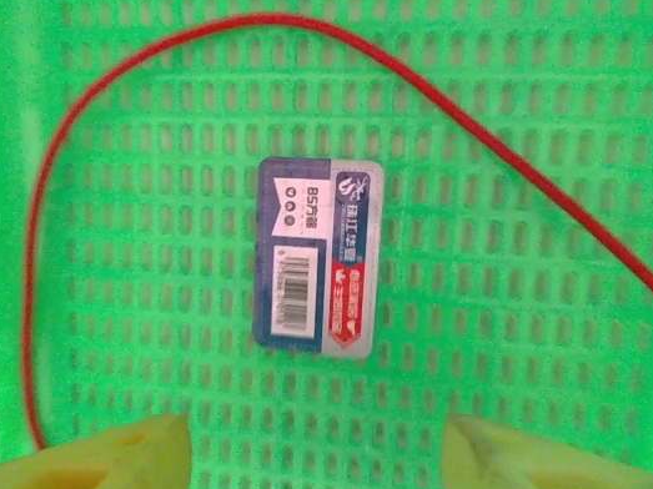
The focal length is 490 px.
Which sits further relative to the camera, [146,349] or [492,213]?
[146,349]

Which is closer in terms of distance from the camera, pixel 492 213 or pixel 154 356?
pixel 492 213

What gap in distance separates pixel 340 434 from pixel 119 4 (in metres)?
0.140

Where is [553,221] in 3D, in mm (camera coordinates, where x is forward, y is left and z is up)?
(128, -58, 6)

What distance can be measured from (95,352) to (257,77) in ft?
0.324

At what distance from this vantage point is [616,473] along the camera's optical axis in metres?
0.069

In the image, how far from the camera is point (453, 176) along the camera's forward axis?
0.427 ft

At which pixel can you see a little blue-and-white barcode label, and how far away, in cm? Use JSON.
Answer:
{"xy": [319, 257], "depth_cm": 13.7}

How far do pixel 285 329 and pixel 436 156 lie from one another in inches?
2.50

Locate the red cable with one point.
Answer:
(275, 15)

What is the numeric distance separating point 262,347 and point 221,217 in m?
0.040

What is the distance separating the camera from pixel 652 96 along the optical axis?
0.398 ft

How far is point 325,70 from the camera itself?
0.436 ft

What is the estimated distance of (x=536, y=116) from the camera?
12.6 centimetres

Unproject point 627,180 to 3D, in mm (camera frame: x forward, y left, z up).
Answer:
(124, -74, 16)

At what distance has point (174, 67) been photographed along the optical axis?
13.9cm

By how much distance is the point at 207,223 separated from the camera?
0.143 meters

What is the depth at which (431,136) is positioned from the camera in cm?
13.0
